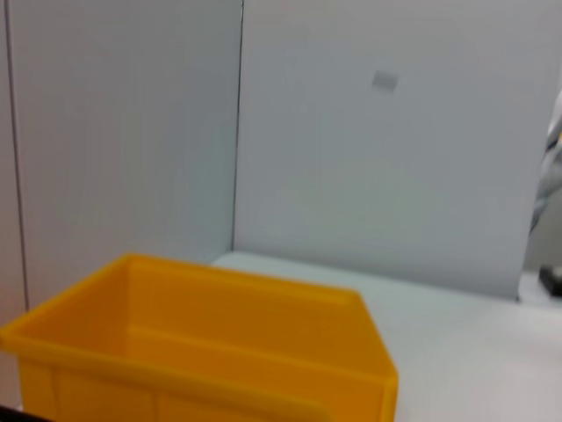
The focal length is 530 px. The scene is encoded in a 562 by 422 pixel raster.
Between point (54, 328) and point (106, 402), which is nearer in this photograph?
point (106, 402)

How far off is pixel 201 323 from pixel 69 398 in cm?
12.6

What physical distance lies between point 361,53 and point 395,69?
0.048 m

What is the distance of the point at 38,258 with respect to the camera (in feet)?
1.371

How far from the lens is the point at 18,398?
42.1cm

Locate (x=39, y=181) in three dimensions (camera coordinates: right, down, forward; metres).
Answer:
(-0.177, -0.024, 0.406)

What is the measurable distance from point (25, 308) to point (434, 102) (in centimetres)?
52.5

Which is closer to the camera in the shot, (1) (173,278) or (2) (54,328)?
(2) (54,328)

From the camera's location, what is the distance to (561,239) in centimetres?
233.7

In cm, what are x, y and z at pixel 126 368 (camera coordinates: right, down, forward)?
(-7.7, 8.0, 27.7)

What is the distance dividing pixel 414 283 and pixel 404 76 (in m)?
0.278

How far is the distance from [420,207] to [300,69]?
0.803ft

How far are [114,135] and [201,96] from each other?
0.182m

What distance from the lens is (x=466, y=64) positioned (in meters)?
0.666

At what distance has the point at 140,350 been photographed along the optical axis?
42.2 centimetres

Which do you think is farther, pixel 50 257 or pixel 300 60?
pixel 300 60

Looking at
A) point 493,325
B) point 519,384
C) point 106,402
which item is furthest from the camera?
point 493,325

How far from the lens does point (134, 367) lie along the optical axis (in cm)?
27.5

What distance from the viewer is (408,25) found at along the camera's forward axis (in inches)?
26.42

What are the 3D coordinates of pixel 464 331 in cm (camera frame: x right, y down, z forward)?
(20.8, 13.0, 59.4)

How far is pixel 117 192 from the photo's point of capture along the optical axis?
506 millimetres

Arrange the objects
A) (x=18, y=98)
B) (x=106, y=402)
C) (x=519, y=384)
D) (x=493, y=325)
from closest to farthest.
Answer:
(x=106, y=402) < (x=18, y=98) < (x=519, y=384) < (x=493, y=325)

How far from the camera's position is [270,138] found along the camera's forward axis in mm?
755
